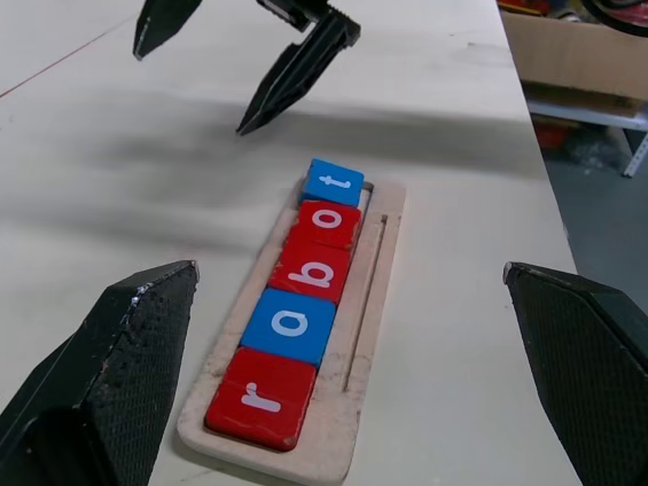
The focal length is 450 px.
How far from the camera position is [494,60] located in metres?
0.462

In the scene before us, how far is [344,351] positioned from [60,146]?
23.0 cm

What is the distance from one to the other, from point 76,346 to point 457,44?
514mm

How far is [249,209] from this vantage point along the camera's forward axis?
9.84 inches

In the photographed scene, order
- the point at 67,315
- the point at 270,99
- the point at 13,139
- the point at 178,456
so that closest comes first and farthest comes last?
1. the point at 178,456
2. the point at 67,315
3. the point at 270,99
4. the point at 13,139

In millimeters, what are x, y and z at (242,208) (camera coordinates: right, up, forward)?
(-45, 19, 251)

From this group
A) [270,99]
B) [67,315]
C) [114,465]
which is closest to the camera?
[114,465]

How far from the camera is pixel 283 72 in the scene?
230 millimetres

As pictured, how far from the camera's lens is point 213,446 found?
0.150 metres

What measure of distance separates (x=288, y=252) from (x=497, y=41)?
0.424 m

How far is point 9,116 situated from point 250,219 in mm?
206

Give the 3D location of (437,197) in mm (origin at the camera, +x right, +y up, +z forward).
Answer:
(67, 27, 272)

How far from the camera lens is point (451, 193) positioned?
276 millimetres

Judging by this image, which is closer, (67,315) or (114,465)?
(114,465)

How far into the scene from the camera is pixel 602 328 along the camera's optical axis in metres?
0.071

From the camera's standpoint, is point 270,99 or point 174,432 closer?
point 174,432

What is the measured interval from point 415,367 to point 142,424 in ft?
0.432

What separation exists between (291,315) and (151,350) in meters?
0.113

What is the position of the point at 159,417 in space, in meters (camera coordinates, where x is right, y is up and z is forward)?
(-0.028, -0.030, 0.077)

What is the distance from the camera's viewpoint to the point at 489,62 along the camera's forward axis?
0.455m

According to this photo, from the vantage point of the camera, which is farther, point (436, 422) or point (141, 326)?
point (436, 422)

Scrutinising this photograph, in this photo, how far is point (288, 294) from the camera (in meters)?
0.195

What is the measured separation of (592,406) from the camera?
0.073 m
